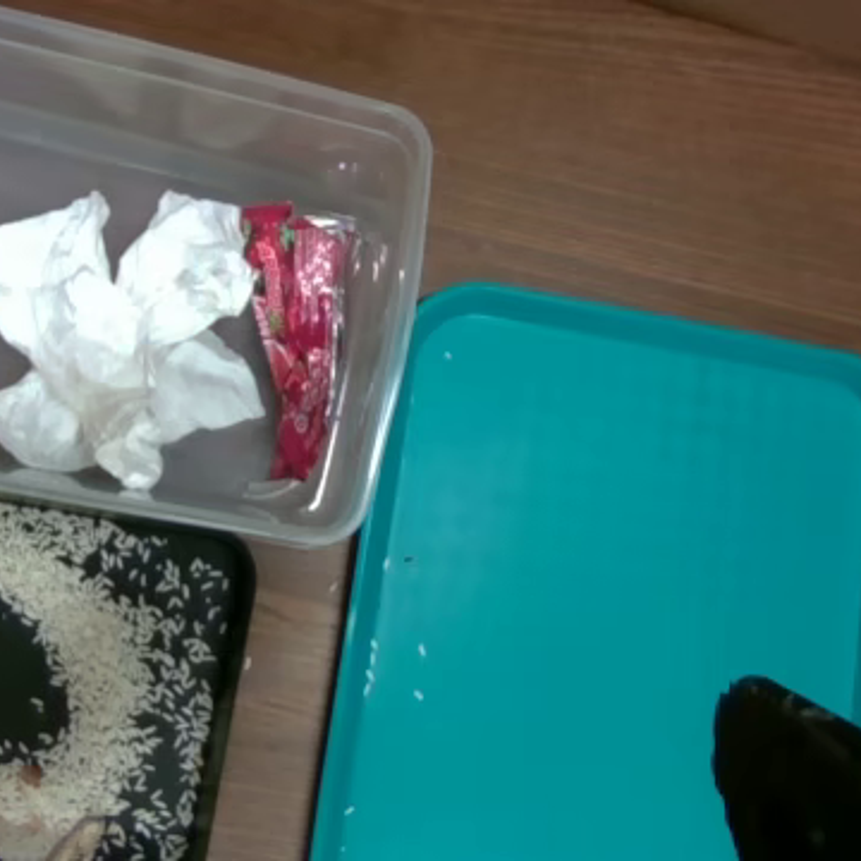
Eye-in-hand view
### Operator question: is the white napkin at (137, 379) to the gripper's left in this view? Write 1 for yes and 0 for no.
1

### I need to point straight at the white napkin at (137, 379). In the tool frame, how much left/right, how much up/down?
Left: 9.8 cm and down: 6.4 cm.

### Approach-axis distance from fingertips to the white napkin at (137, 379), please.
26.4 cm.

